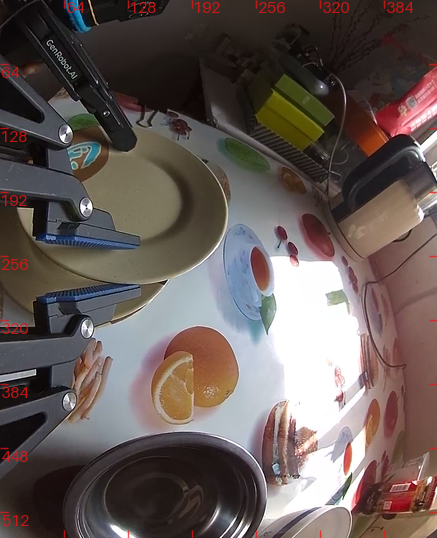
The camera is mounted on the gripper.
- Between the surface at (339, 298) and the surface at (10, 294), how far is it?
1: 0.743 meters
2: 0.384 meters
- 2
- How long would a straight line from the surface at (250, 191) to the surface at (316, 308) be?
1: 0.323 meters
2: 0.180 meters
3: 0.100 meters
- 2
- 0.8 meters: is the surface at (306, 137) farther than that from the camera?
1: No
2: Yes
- 1
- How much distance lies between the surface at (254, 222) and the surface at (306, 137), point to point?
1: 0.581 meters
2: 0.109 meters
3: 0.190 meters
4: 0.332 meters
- 4
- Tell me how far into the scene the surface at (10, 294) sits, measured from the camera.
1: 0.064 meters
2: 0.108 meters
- 2
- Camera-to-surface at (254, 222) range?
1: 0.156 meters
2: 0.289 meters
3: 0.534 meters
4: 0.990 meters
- 2
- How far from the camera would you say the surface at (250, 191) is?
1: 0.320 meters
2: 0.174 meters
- 1
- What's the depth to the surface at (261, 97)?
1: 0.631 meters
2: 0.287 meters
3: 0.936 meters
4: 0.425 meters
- 4
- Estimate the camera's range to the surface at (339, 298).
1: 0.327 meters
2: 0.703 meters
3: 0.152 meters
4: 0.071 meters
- 1
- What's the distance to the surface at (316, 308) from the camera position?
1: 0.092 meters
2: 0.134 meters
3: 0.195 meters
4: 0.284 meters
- 4
